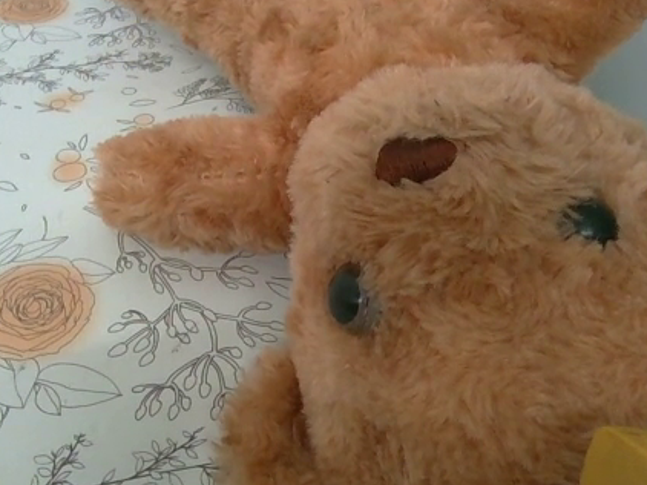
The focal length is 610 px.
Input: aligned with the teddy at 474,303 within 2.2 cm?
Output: no
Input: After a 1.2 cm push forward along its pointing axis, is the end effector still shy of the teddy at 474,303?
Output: yes
